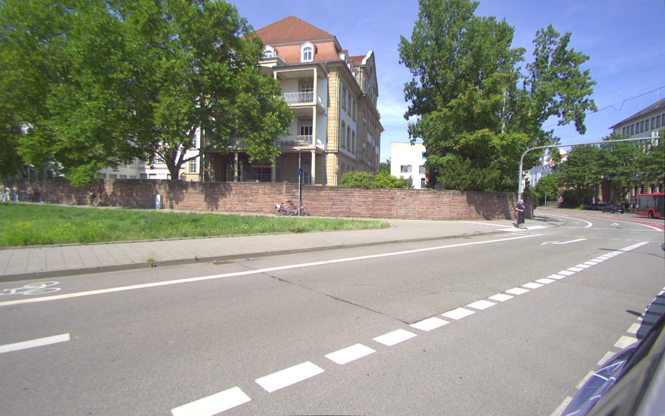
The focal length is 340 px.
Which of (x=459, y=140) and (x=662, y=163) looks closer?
(x=459, y=140)

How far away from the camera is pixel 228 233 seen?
1216 cm

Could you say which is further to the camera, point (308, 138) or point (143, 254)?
point (308, 138)

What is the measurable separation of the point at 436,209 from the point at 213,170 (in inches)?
1063

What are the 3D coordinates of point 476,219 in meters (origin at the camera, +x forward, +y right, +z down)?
(28.00, 12.05, 1.19)

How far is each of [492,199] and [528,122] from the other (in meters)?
7.12

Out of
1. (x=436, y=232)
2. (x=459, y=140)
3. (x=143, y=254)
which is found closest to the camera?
(x=143, y=254)

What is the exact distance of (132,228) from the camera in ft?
42.3

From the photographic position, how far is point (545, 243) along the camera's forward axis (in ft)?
45.0

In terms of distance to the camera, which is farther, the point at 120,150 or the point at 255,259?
the point at 120,150

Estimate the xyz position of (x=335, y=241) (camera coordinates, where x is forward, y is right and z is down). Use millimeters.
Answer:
(11988, 268, 1246)

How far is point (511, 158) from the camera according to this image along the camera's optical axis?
2704 centimetres

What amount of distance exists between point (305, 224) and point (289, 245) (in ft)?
16.4

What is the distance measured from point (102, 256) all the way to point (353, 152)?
39.7 meters

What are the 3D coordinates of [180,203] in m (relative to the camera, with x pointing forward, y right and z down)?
(27.51, -11.79, -0.07)

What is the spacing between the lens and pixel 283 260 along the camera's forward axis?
29.1 feet

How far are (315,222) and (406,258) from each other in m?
7.86

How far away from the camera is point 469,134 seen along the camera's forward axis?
26.7m

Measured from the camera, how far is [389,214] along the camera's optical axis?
2558 centimetres

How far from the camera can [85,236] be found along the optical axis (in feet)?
31.3

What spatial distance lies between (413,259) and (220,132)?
2084 cm

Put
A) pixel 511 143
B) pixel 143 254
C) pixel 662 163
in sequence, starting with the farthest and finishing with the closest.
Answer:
pixel 662 163 → pixel 511 143 → pixel 143 254

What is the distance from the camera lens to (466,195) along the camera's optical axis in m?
27.3
